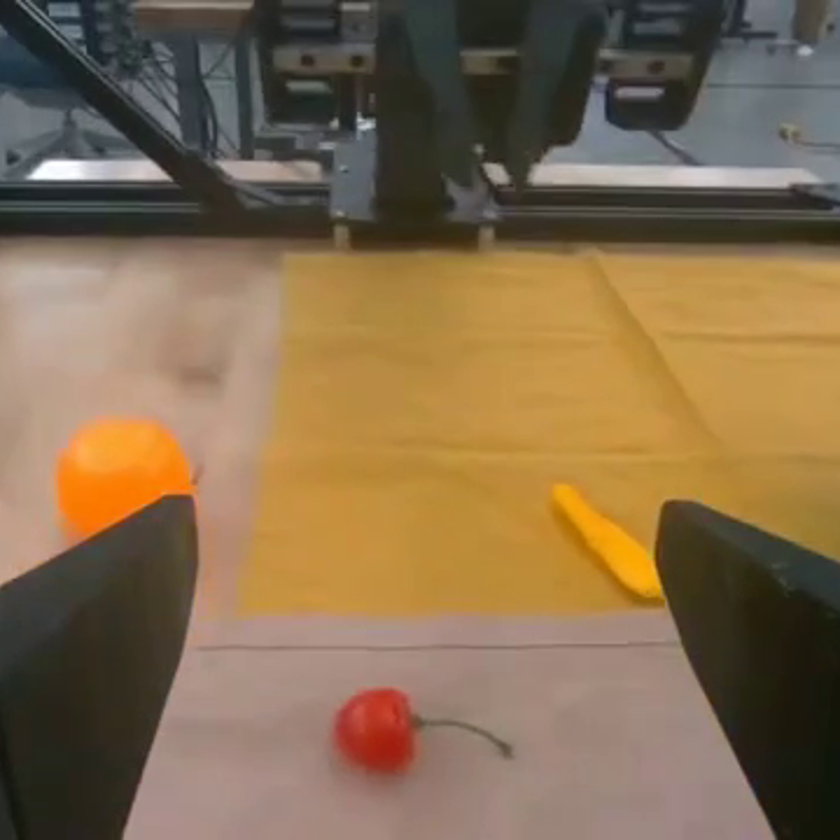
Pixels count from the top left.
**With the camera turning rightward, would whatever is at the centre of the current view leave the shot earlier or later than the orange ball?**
Later.

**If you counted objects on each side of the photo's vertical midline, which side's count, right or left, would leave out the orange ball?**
Right.

